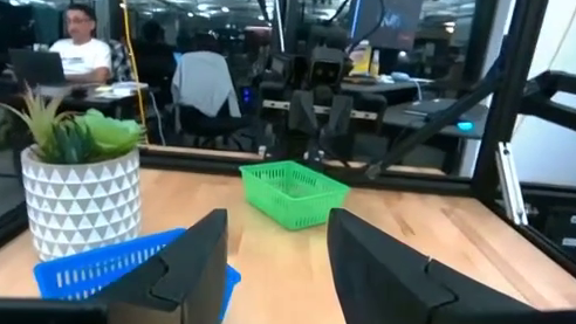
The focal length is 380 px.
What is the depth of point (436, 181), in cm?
75.1
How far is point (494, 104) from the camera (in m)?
0.679
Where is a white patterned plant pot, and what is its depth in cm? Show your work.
Location: (82, 195)
Edge pixels: (27, 204), (139, 198)
Apparent span = √((139 − 27)² + (204 − 198)²) = 112 px
Physical span ≈ 12.2 cm
Depth = focal length × physical span ÷ apparent span = 380 × 12.2 ÷ 112 = 41.4 cm
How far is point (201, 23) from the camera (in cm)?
341.8
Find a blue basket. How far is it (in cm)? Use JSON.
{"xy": [74, 276], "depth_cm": 35.4}
